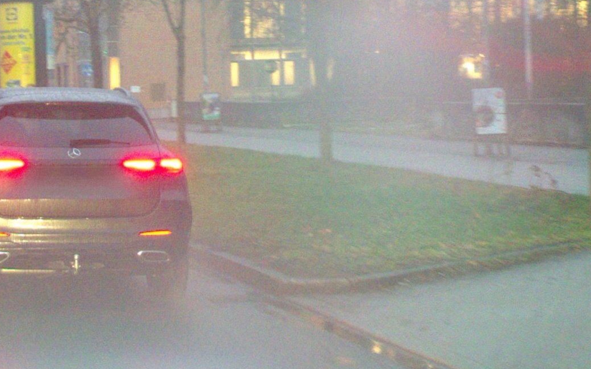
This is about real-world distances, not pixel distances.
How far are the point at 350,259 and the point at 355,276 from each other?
1.60m

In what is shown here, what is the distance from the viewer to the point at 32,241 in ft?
43.9

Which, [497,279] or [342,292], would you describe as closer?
[342,292]

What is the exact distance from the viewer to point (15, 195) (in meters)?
13.4

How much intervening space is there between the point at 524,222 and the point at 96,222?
7.64 metres

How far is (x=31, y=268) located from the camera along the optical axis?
1342cm

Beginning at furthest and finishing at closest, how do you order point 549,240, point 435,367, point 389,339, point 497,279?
point 549,240 > point 497,279 > point 389,339 > point 435,367

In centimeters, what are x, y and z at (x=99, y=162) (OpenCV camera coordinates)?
(-136, -15, 1346)

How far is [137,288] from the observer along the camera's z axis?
13.5 m

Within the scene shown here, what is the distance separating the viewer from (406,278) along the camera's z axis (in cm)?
1531

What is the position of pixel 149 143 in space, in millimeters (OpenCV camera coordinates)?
(-1018, -287, 13579)

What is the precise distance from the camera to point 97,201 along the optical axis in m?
13.5

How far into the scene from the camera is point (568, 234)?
18.6 m

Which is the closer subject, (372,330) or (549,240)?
(372,330)

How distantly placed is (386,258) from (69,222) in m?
3.99

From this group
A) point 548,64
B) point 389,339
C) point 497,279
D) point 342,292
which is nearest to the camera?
point 389,339

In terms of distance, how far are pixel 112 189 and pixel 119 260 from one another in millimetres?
490

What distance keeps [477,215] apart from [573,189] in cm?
114

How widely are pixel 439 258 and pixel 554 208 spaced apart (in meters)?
5.57

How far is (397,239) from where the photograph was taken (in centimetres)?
1911

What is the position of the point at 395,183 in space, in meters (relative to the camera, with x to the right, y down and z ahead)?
(1.47, -0.02, 28.65)

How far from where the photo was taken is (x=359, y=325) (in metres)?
13.3

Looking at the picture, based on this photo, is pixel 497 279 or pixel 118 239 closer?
pixel 118 239
